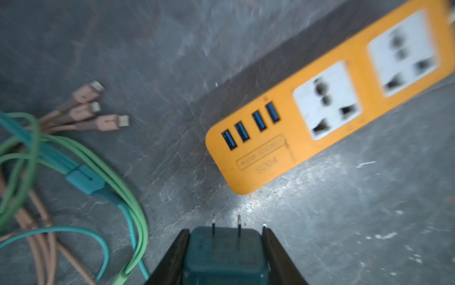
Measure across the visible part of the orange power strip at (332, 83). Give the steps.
Real size ≈ 4.9 cm
Edge pixels: (317, 59), (359, 128)
Apparent size = √((359 - 317)² + (128 - 59)²) = 81 px
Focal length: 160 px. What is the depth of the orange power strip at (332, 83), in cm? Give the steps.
Depth = focal length · real size / apparent size = 160 · 4.9 / 81 = 9.7 cm
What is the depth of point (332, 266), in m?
0.155
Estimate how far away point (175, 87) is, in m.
0.124
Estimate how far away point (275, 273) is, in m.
0.067
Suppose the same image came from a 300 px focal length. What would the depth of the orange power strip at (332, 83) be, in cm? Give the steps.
Depth = focal length · real size / apparent size = 300 · 4.9 / 81 = 18.1 cm
